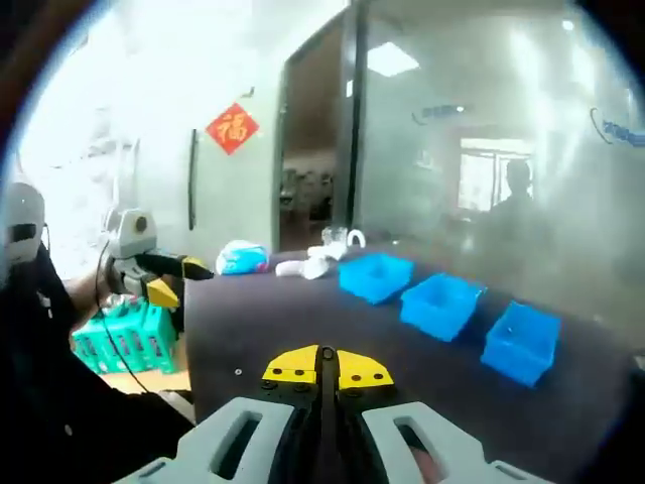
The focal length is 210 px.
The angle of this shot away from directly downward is 76°.
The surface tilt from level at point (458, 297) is 79°.
